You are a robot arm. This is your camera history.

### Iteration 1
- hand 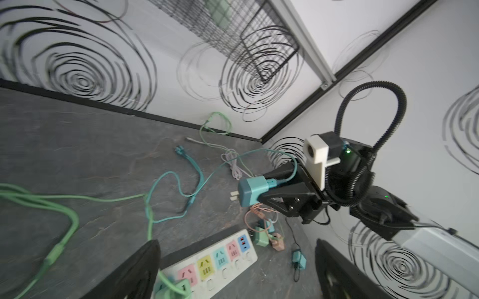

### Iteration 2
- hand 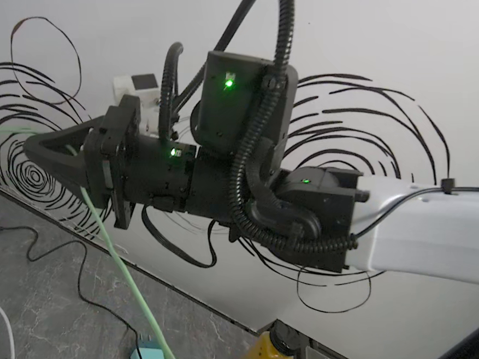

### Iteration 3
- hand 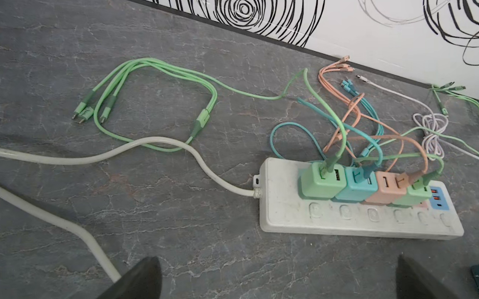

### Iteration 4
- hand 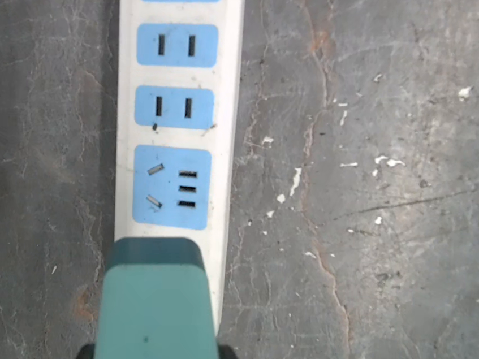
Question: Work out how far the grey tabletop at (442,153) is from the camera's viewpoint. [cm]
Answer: It's 19.3 cm away.

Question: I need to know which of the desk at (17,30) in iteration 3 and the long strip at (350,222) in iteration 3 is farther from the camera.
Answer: The desk lies farther out.

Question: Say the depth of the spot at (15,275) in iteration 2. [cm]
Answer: 46.2 cm.

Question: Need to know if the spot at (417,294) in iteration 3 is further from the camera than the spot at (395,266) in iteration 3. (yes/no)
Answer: No.

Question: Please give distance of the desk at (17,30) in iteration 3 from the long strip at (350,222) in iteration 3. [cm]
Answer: Best guess: 47.6 cm.

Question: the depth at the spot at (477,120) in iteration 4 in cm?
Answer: The depth is 19.0 cm.

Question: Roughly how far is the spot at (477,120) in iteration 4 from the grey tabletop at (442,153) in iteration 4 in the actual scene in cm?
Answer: I get 1.9 cm.

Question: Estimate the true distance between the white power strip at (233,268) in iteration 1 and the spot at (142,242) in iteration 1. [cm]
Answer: They're about 20.3 cm apart.

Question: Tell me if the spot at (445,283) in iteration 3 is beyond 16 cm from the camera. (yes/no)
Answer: Yes.

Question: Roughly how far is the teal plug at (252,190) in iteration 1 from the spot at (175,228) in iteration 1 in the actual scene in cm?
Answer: It comes to 22.3 cm.

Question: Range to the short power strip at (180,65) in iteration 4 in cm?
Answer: Roughly 15.2 cm from the viewpoint.

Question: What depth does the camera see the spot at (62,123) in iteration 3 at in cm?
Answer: The spot at (62,123) in iteration 3 sits about 31.5 cm away.

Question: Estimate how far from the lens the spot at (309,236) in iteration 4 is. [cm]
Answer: That's 20.1 cm.

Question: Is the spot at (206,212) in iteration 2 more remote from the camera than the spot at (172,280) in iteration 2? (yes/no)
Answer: No.

